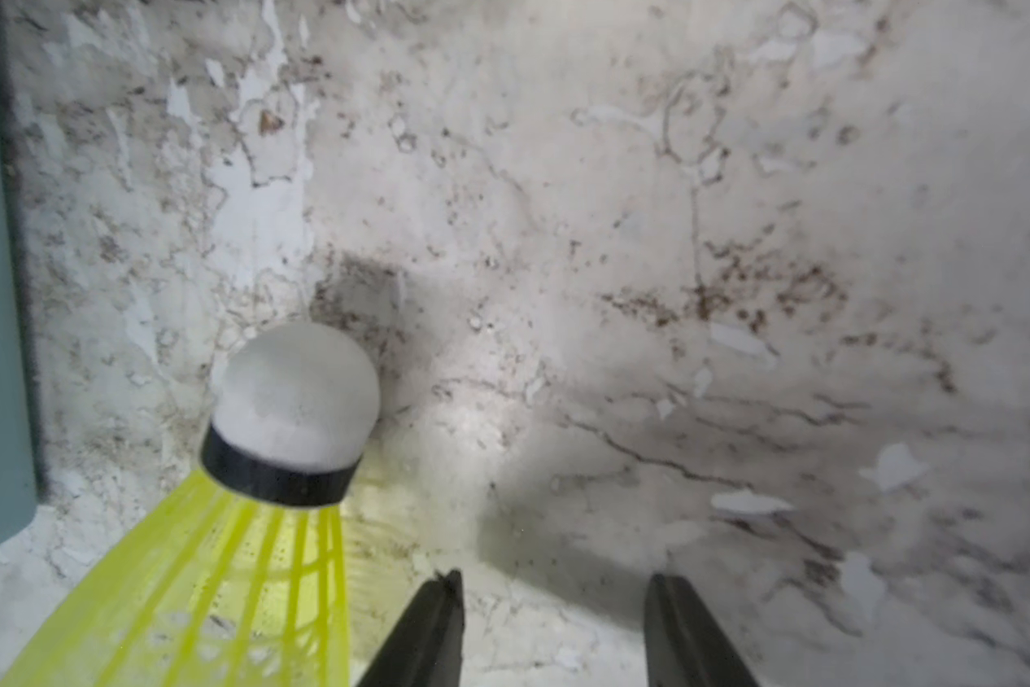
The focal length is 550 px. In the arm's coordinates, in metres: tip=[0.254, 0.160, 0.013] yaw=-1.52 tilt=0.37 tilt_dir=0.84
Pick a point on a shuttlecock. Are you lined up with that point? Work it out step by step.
Shuttlecock: at (227, 546)
Where the gripper would land: (555, 578)
Error right in the image ≈ -0.045 m
Error up in the image ≈ 0.017 m
Image right, in the arm's axes = (cos(yaw), sin(yaw)) = (cos(-1.52), sin(-1.52)) = (0.051, -0.999)
Image up, in the arm's axes = (-sin(yaw), cos(yaw)) = (0.999, 0.051)
Move = error right · image right + error up · image up = -0.045 · (0.051, -0.999) + 0.017 · (0.999, 0.051) = (0.015, 0.046) m
Target = tip + move = (0.254, 0.160) + (0.015, 0.046) = (0.269, 0.206) m
Distance to move = √(0.015² + 0.046²) = 0.048 m
Lined up (within 0.02 m)? 0.048 ≥ 0.02, so no
